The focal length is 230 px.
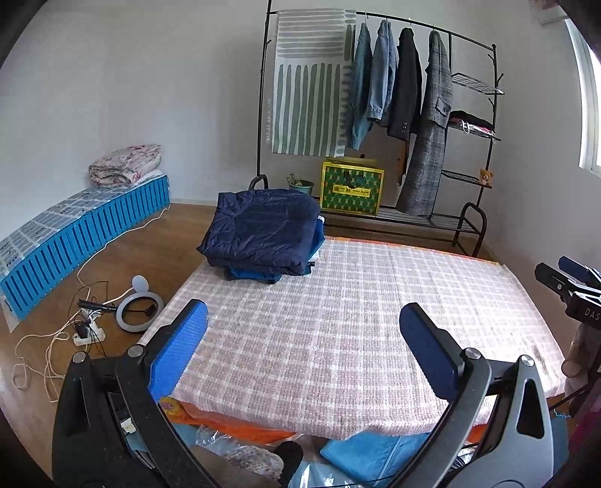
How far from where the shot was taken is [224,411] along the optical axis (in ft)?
1.042

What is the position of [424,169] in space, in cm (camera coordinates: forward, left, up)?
(103.0, -63.0, 35.2)

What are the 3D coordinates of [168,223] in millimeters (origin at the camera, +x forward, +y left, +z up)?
(1676, 1094, 126)

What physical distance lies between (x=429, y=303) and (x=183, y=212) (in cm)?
197.4

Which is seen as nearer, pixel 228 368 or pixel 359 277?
pixel 228 368

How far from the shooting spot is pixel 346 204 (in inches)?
51.23

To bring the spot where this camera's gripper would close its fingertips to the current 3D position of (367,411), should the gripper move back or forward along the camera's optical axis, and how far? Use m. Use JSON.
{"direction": "forward", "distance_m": 0.173}

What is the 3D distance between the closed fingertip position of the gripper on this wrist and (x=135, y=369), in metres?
0.095

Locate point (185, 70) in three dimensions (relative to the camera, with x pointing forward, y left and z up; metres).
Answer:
(1.339, 0.943, 1.372)

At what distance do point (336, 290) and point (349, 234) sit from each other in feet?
3.338

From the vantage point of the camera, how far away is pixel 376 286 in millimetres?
606

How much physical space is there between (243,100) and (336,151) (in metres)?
0.855

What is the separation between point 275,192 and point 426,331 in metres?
0.740

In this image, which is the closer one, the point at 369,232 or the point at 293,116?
the point at 293,116

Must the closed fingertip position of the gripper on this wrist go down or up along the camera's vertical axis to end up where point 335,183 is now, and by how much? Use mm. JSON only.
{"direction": "up", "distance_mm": 346}

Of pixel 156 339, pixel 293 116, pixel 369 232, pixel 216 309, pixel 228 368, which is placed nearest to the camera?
pixel 156 339

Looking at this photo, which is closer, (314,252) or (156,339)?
(156,339)

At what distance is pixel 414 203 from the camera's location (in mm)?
1117

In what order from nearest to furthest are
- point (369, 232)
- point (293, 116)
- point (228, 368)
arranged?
point (228, 368), point (293, 116), point (369, 232)

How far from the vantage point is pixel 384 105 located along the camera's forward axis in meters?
0.888

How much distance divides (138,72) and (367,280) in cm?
247.7

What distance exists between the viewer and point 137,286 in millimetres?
927

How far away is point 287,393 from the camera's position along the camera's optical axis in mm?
346

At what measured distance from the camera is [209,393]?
336 millimetres

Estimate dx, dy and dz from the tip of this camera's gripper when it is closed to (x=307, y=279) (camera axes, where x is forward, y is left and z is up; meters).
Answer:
(0.507, -0.018, -0.079)

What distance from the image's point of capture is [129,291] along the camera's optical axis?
952mm

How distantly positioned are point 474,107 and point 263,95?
1.528m
